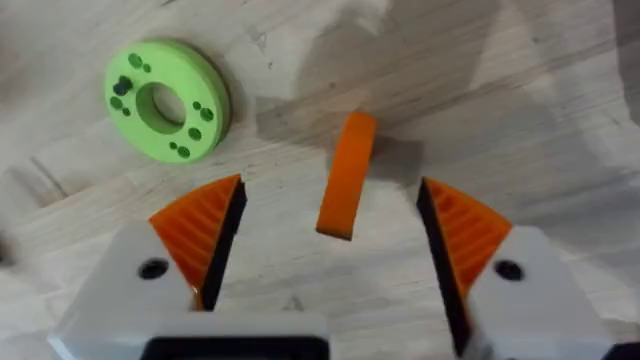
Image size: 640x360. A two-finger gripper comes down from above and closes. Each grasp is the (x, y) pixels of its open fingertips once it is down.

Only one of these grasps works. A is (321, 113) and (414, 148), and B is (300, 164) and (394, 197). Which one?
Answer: B

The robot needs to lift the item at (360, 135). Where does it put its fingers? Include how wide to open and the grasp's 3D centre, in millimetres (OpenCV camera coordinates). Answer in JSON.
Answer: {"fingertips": [[311, 171], [383, 187]], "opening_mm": 41, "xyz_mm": [13, 2, 205]}

